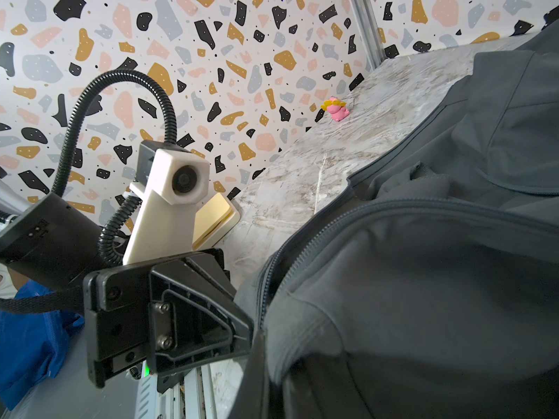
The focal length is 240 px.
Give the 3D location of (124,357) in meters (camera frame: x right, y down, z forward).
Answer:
(-0.098, 0.087, 0.147)

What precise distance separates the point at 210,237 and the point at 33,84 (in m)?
0.461

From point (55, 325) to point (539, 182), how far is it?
2.882 feet

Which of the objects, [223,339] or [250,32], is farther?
[250,32]

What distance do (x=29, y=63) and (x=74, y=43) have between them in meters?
0.090

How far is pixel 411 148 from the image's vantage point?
0.362 m

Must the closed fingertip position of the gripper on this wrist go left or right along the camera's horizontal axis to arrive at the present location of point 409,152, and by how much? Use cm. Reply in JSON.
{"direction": "right", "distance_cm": 20.2}

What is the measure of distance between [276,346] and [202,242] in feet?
1.532

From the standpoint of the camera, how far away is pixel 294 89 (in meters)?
0.668

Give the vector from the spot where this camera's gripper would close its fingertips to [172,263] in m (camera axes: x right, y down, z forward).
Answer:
(-0.070, -0.016, 0.063)

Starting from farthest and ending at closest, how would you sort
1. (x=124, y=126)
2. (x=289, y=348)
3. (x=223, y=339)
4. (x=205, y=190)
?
(x=124, y=126) > (x=205, y=190) > (x=223, y=339) > (x=289, y=348)

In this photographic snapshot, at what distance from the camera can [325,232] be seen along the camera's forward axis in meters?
0.116

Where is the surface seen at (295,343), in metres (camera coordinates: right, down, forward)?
(0.005, 0.038, 0.071)

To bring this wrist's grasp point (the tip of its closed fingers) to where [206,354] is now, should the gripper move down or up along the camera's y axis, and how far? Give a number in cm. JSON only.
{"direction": "down", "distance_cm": 3.0}

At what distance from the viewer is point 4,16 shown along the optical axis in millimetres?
423

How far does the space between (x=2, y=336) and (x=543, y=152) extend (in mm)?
977

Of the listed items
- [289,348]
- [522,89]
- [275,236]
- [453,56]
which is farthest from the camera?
[453,56]

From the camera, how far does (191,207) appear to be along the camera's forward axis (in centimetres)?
18.1

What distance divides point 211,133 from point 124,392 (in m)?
0.534

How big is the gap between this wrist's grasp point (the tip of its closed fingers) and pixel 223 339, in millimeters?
51

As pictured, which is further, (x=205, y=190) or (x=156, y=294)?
(x=205, y=190)

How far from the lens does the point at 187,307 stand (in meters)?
0.153

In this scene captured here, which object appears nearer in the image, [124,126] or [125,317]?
[125,317]

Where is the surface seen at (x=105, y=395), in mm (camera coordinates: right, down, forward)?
(-295, 294, 391)

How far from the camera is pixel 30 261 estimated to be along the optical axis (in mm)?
170

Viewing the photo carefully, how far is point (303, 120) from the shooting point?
70.8 cm

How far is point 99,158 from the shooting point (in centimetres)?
54.9
